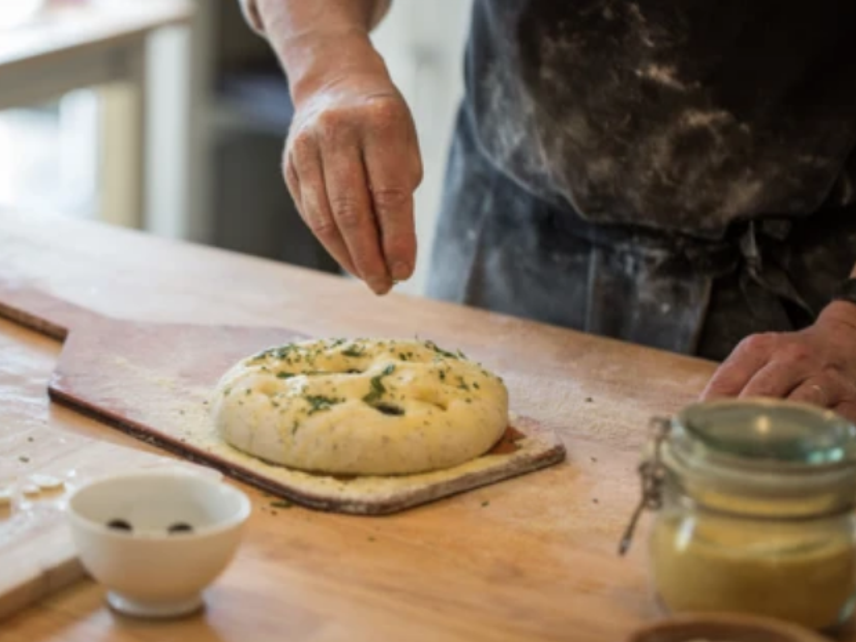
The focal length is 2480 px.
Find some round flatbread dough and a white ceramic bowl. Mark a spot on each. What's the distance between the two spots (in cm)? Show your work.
Round flatbread dough: pixel (361, 407), depth ≈ 170.4 cm
White ceramic bowl: pixel (149, 539), depth ≈ 145.8 cm
Offset across the image ≈ 14.8 cm
Depth offset = 170.4 - 145.8 = 24.6 cm
Distance = √(offset across the image² + depth offset²) = √(14.8² + 24.6²) = 28.7 cm
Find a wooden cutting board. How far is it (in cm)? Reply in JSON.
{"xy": [185, 377], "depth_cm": 186.5}
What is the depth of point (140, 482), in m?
1.528
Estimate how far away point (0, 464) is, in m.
1.666
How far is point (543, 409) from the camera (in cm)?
184.4
